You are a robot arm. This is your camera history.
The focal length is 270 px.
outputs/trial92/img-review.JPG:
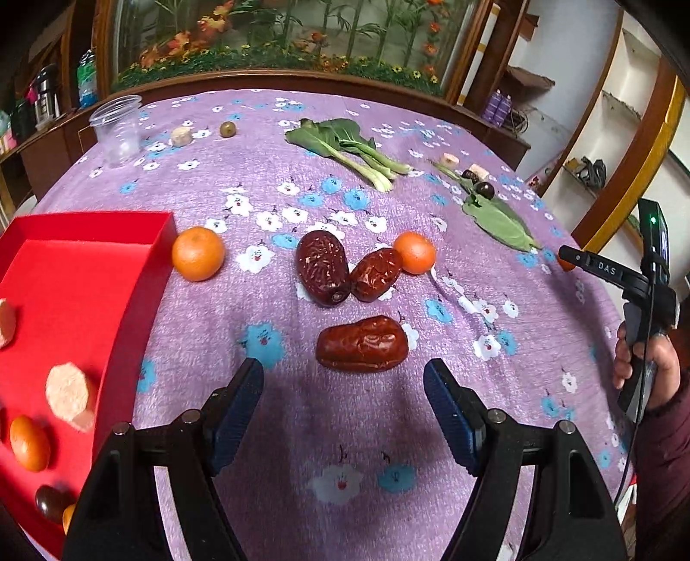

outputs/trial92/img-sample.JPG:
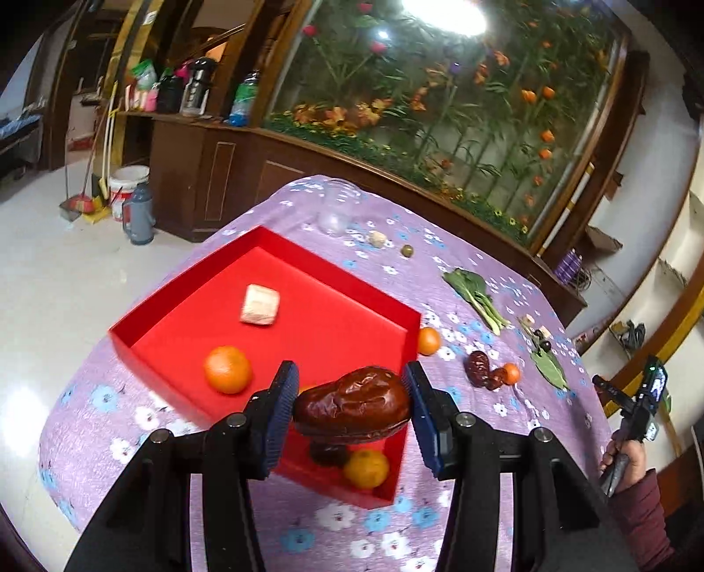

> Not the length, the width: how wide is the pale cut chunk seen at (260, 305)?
The breadth of the pale cut chunk seen at (260, 305) is about 1.3 inches.
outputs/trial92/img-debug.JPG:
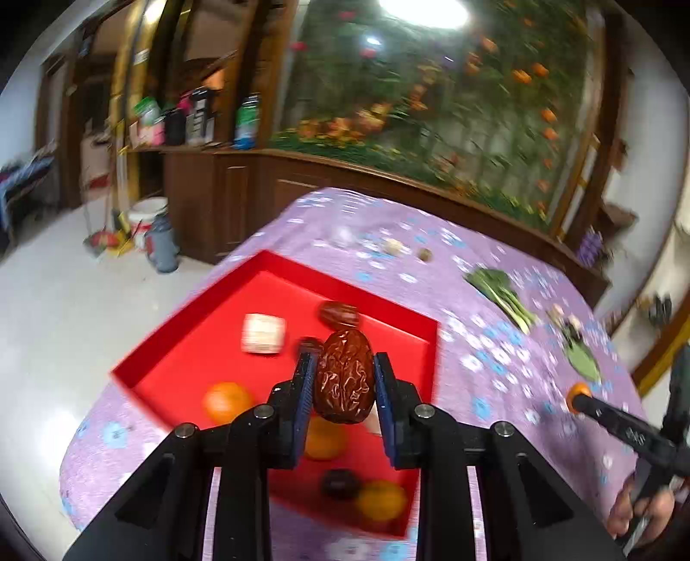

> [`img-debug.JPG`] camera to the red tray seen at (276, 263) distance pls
The z-distance from the camera to the red tray seen at (276, 263) is 12.6 inches.
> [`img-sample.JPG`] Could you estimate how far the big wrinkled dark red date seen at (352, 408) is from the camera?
Relative to the camera, the big wrinkled dark red date seen at (352, 408) sits at a depth of 3.7 inches.
